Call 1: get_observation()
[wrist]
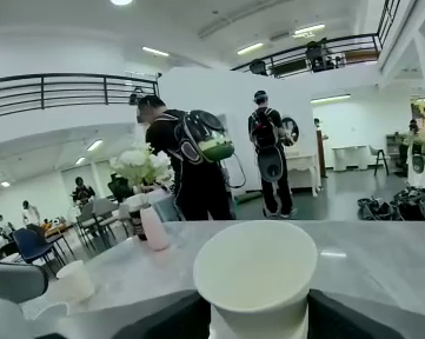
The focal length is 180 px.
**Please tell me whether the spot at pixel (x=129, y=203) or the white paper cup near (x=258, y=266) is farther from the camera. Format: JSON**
{"answer": "spot at pixel (x=129, y=203)"}

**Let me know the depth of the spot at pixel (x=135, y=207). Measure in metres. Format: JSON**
{"answer_m": 0.62}

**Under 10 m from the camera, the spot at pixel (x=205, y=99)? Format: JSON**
{"answer": true}

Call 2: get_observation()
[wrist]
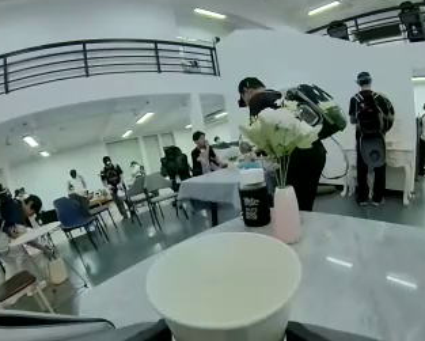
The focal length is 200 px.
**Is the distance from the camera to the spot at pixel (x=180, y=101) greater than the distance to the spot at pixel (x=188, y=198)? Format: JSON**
{"answer": true}

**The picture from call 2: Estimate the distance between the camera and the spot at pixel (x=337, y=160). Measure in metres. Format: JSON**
{"answer_m": 3.18}

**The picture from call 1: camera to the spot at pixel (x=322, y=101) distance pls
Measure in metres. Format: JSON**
{"answer_m": 4.55}

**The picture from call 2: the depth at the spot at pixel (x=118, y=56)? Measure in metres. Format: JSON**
{"answer_m": 3.91}

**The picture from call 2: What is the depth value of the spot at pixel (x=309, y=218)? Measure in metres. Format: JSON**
{"answer_m": 0.54}

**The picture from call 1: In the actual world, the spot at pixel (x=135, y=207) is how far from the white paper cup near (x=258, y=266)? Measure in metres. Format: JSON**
{"answer_m": 0.62}

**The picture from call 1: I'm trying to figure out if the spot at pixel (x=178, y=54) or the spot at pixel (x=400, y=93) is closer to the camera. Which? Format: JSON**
{"answer": "spot at pixel (x=400, y=93)"}

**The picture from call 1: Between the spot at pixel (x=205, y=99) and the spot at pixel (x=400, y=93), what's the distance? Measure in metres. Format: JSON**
{"answer_m": 5.31}

